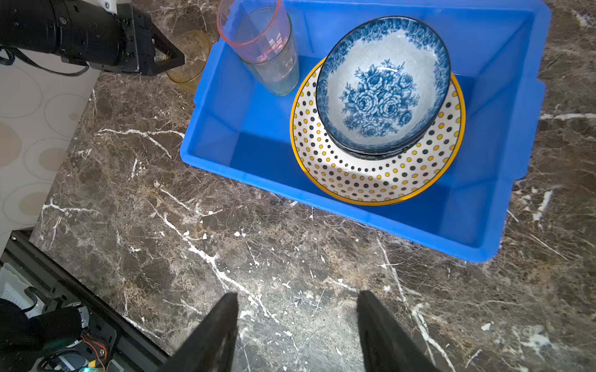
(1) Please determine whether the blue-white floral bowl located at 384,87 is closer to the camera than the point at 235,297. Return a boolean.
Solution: False
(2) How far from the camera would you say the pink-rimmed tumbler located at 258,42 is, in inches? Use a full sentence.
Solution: Measured from the camera, the pink-rimmed tumbler located at 258,42 is 9.7 inches away.
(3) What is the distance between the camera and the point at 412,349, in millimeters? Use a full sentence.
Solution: The depth of the point at 412,349 is 62 millimeters.
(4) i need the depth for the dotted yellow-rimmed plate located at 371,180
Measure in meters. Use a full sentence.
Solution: The estimated depth of the dotted yellow-rimmed plate located at 371,180 from the camera is 0.271 meters.
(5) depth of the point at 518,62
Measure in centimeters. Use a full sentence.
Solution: The camera sees the point at 518,62 at a depth of 20.4 centimeters.
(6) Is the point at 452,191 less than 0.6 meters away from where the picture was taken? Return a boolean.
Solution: True
